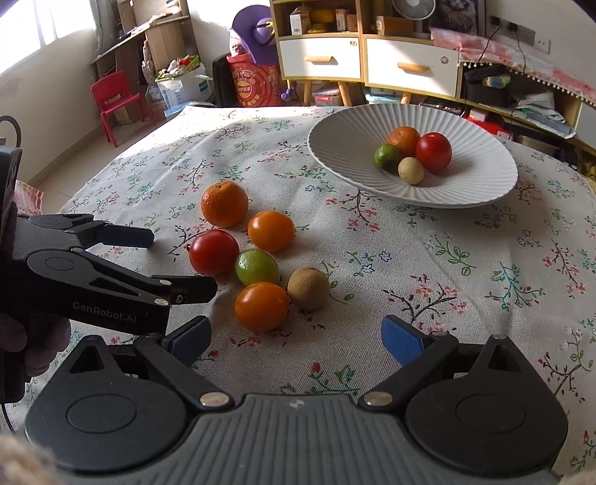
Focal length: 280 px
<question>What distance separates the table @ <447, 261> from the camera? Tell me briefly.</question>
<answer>Somewhere near 18.2 cm.</answer>
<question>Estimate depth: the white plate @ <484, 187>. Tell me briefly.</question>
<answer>19.5 cm.</answer>
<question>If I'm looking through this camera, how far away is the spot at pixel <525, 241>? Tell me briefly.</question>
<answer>Depth: 17.5 cm.</answer>
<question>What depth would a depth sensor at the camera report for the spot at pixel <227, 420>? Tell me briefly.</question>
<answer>Close to 4.9 cm.</answer>
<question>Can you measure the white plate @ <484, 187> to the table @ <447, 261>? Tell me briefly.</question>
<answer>Roughly 8.3 cm in a straight line.</answer>
